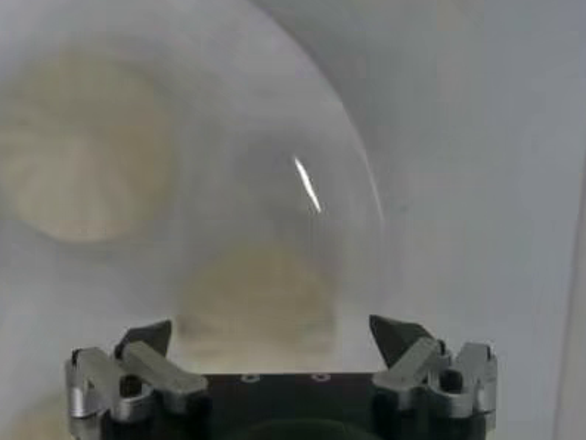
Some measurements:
Query: Find the depth of the point at <90, 21>. Measure in millimeters. A rough figure will do.
Result: 207 millimeters
Query: How much further from the lens than the point at <102, 219> is the point at <439, 59>, in millimeters? A rough figure will do.
Result: 83 millimeters
Query: is the point at <166, 148> more distant from the lens than the point at <391, 83>
True or false?
Result: false
Query: What's the depth to the point at <529, 5>, in millimeters? A rough figure will do.
Result: 330 millimeters
